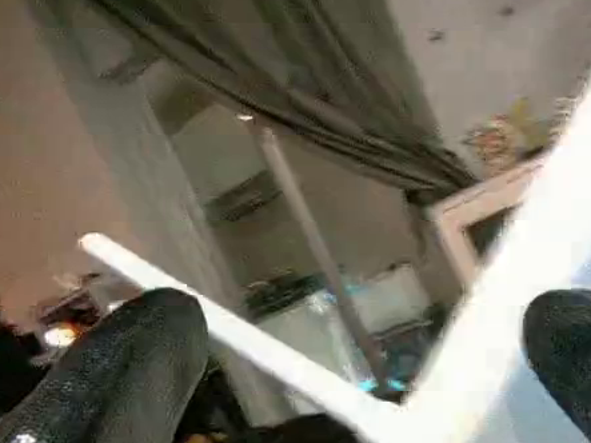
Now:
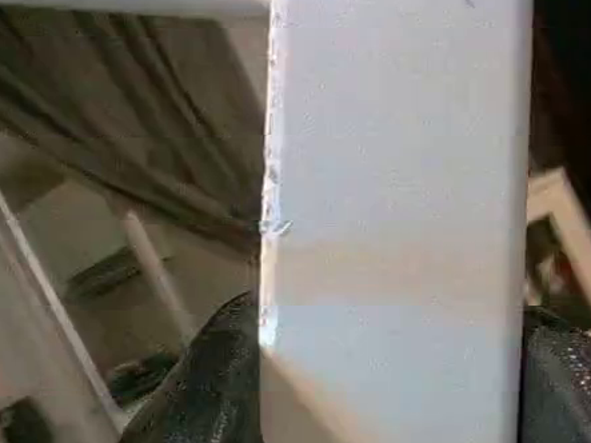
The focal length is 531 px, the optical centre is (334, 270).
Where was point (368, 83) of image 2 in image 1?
out of view
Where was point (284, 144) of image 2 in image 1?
moved
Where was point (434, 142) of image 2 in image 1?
out of view
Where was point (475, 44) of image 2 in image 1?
out of view
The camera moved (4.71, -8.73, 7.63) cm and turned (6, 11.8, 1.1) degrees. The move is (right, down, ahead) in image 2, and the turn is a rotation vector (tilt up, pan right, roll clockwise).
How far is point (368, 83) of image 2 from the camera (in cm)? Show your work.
In image 1: out of view, so can't triangulate
Estimated depth ≈ 9.1 cm
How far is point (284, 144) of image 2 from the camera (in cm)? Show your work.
In image 1: it moved, so can't triangulate
Estimated depth ≈ 8.8 cm
